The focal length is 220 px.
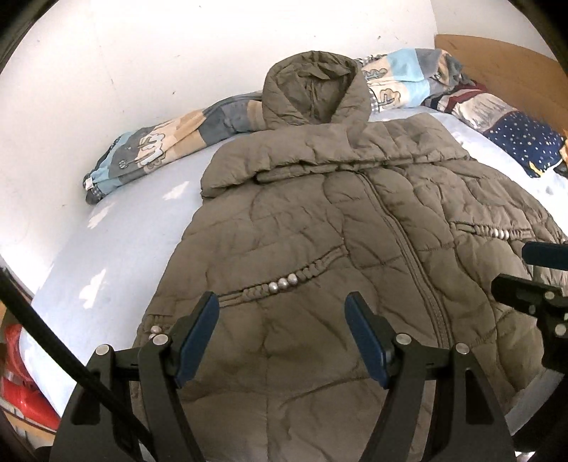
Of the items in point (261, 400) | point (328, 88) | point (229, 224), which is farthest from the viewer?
point (328, 88)

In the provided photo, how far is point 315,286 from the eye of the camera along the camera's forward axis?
17.8cm

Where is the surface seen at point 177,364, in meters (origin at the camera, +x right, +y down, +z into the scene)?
(-0.038, 0.045, 0.063)

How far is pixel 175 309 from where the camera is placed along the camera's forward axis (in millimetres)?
182

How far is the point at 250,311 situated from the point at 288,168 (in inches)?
7.90

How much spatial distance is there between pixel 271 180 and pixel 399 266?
0.208 meters

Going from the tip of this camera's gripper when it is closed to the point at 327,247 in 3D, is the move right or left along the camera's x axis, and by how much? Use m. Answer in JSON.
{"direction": "right", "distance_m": 0.042}

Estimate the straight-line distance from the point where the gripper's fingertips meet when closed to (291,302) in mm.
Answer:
49

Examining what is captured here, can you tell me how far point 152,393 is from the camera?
0.044m

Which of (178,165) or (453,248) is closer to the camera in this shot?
(453,248)

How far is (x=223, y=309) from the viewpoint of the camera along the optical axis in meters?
0.183

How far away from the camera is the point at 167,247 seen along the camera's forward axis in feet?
1.024

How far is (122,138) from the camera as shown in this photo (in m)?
0.776

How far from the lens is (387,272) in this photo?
166 millimetres

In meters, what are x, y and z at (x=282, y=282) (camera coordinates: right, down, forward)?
(0.000, 0.039, 0.186)

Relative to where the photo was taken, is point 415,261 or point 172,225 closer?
point 415,261

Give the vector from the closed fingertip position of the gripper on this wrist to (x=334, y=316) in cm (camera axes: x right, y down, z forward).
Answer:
(4.0, 2.5, 2.6)

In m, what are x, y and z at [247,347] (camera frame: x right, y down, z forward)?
(-0.027, 0.086, 0.154)

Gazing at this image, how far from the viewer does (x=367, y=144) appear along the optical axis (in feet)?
0.929

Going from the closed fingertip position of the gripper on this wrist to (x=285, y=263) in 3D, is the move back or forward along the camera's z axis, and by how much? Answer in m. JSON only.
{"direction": "forward", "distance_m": 0.068}

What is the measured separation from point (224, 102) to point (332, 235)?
64.9cm

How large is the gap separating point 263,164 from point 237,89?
910mm

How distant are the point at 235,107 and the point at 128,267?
57.0 centimetres

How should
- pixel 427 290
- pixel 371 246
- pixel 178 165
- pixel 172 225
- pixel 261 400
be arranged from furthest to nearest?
pixel 178 165
pixel 172 225
pixel 371 246
pixel 427 290
pixel 261 400

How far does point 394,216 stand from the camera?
0.674 ft

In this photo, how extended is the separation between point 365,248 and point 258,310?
10.8cm

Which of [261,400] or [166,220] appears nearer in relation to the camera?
[261,400]
